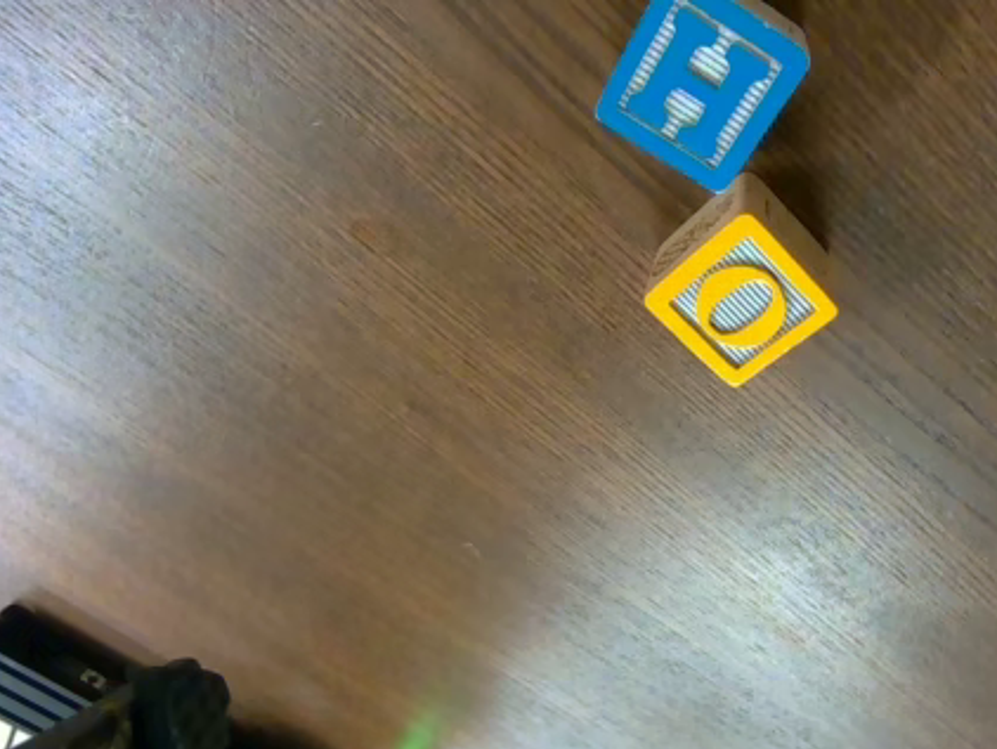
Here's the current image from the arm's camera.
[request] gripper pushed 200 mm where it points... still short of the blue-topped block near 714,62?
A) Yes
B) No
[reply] B)
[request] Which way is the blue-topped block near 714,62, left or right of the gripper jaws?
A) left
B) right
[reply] B)
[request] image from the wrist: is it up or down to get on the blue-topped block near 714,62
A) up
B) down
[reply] A)
